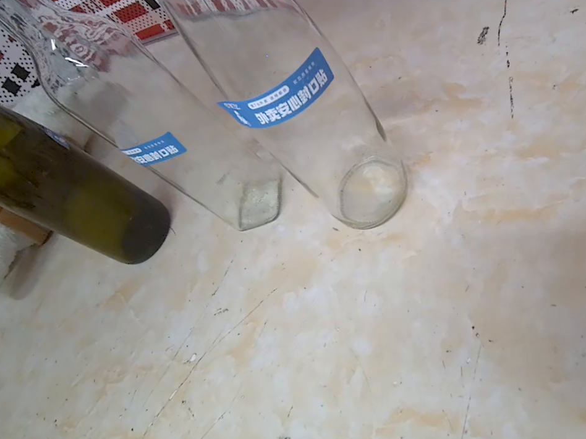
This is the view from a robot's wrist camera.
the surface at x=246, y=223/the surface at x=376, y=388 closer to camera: the surface at x=376, y=388
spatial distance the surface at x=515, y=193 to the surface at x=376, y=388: 17.0 cm
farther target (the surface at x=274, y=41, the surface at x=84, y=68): the surface at x=84, y=68
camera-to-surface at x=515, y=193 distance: 29.0 cm
